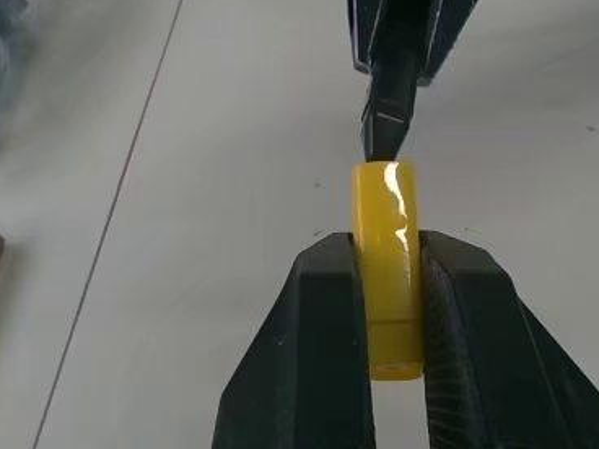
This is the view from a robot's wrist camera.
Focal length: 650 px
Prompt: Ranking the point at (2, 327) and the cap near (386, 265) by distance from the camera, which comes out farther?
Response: point at (2, 327)

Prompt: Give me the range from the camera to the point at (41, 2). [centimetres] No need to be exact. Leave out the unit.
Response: 40

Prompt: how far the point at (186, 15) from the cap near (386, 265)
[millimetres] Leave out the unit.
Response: 337

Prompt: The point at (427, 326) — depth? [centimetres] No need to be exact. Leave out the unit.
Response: 9

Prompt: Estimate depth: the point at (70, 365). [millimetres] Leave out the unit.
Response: 259

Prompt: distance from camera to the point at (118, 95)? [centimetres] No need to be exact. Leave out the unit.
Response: 36

